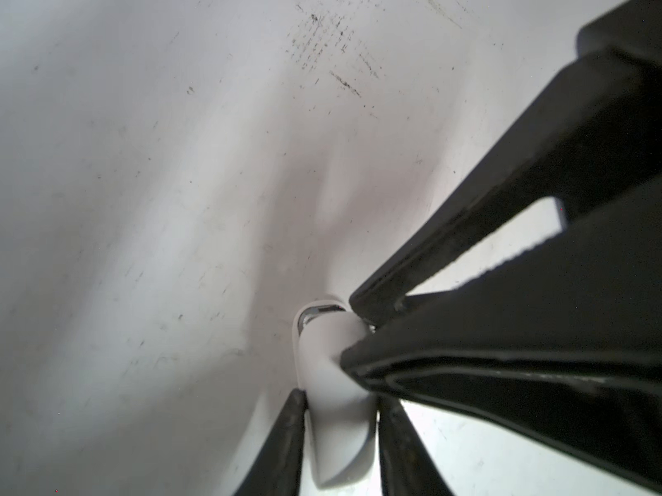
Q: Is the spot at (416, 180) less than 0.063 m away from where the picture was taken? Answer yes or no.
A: no
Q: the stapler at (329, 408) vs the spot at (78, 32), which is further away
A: the spot at (78, 32)
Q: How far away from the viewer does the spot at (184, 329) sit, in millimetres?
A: approx. 119 mm
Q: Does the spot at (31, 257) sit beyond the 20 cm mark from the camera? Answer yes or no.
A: no
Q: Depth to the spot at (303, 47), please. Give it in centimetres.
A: approx. 15.8 cm
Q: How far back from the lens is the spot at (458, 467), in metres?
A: approx. 0.129 m
